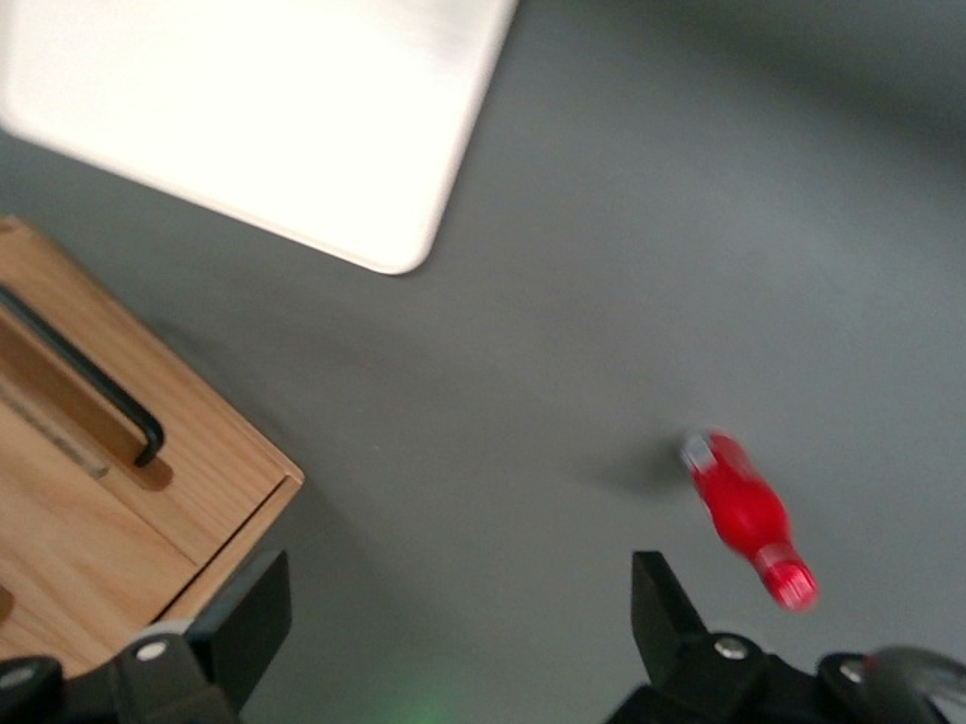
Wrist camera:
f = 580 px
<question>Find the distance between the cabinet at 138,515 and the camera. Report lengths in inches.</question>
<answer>15.6 in.</answer>
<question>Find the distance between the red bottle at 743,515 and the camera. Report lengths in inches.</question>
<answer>15.9 in.</answer>
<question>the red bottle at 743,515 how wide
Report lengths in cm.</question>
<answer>5.0 cm.</answer>
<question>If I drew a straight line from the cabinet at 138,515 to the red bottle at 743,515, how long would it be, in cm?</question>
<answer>41.9 cm.</answer>
